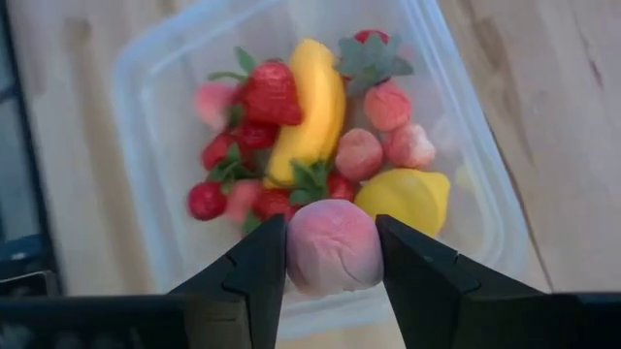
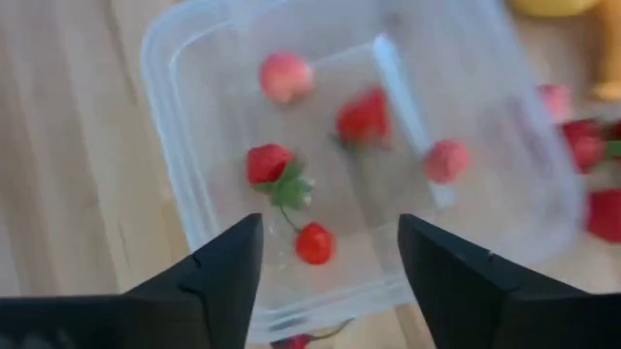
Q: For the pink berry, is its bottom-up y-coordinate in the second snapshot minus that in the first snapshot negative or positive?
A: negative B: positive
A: B: positive
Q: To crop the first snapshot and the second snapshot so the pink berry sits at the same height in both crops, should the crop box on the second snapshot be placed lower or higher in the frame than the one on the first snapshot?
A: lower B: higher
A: B: higher
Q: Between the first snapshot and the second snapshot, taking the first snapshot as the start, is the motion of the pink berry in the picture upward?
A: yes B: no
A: A: yes
